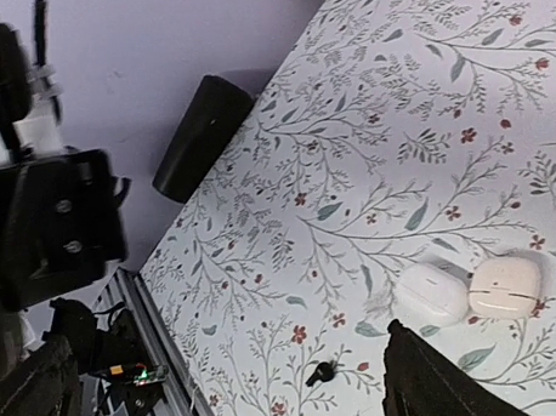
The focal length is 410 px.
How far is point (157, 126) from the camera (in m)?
0.713
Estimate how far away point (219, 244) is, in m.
0.550
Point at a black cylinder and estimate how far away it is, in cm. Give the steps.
Pixel: (219, 107)
Edges: (170, 197), (232, 84)
Size in the image = sqrt((232 - 170)**2 + (197 - 84)**2) = 129 px
Physical size ~ 21.0 cm
Distance from the camera = focal length * physical size / size in the image = 410 * 21.0 / 129 = 66.7 cm
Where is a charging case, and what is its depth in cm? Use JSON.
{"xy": [430, 291], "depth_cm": 27.1}
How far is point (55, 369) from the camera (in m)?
0.082
